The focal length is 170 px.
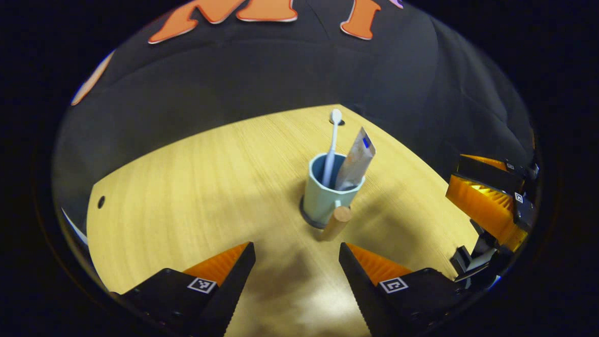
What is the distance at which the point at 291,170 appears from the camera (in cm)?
38.4

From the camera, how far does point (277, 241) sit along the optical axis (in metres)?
0.265

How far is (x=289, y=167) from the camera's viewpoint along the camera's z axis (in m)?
0.390

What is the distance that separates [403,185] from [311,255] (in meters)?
0.306

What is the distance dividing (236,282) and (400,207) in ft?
1.209

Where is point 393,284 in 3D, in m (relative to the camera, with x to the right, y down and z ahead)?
(0.054, 0.072, 0.056)

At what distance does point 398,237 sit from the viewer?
10.54 inches

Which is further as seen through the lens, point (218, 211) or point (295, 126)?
point (295, 126)

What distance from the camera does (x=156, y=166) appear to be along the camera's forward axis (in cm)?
35.6

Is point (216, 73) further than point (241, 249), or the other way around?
point (216, 73)

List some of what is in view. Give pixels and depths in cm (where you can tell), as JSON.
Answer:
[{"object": "desktop", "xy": [186, 194], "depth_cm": 31.5}, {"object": "cup", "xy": [328, 195]}, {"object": "toothpaste", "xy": [356, 159]}, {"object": "toothbrush", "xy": [329, 169]}]

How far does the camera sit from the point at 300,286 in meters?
0.206

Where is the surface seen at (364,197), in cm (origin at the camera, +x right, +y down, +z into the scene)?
(14.3, 7.1, 33.2)

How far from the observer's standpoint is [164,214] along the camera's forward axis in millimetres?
271

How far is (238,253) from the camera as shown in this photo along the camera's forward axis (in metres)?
0.113

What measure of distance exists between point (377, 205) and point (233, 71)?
0.486 metres

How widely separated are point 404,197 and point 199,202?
48.9 cm

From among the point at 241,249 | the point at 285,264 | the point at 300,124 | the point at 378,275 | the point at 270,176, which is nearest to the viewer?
the point at 378,275
